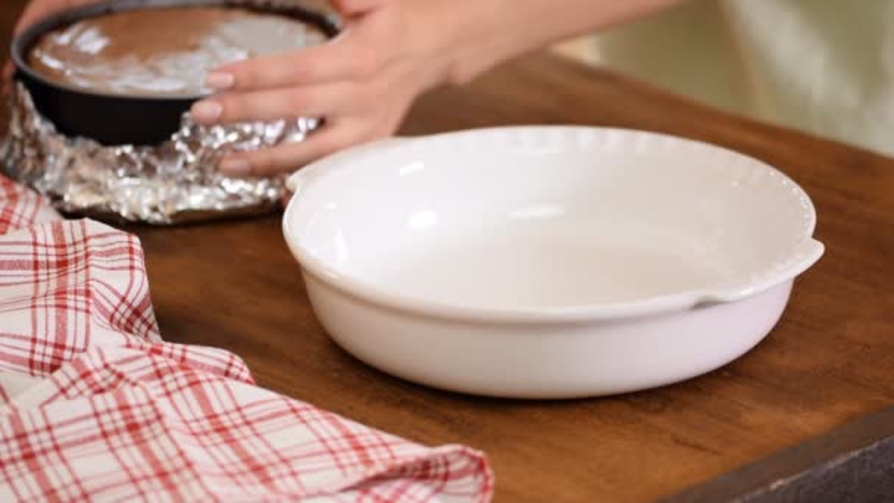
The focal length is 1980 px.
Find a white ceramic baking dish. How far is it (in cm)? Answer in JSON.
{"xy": [549, 255], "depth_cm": 107.8}
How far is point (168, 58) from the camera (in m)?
1.17
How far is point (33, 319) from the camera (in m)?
0.95
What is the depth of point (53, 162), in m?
1.16
